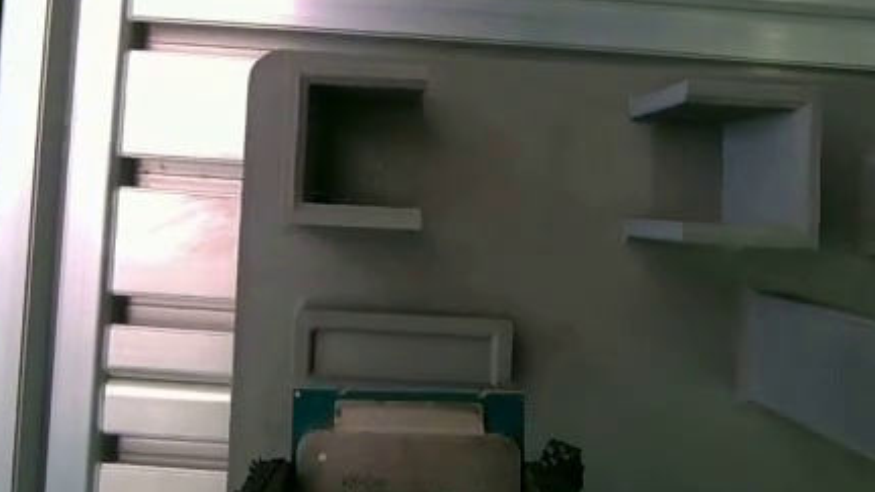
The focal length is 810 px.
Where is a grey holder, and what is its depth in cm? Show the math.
Pixel: (748, 136)
Opposite edges: (720, 243), (728, 84)
Apparent span = √((728 - 720)² + (243 - 84)²) = 159 px
Real span ≈ 3.8 cm
Depth = focal length × real span / apparent span = 810 × 3.8 / 159 = 19.4 cm
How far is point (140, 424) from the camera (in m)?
0.231
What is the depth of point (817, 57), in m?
0.234
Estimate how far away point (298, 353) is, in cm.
21.3
